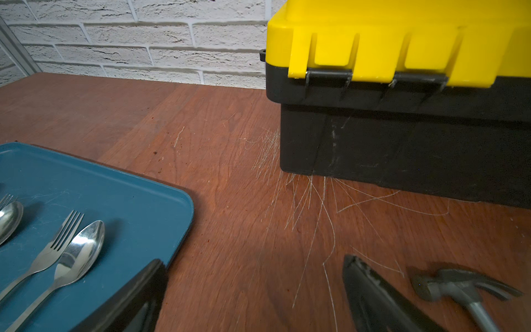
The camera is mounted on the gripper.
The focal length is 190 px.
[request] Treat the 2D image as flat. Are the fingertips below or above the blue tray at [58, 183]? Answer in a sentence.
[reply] In the 2D image, the fingertips are below the blue tray at [58, 183].
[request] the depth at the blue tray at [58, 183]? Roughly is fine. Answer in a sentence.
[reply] Looking through the camera, the blue tray is about 0.25 meters away.
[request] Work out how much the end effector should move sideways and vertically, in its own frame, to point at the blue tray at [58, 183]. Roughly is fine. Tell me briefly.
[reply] Go 0.27 meters left and 0.04 meters down.
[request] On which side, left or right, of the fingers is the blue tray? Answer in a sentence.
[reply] To grasp the blue tray, the jaws have to slide left.
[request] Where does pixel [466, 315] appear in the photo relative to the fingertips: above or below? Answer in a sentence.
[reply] In the photo, pixel [466, 315] is below the fingertips.
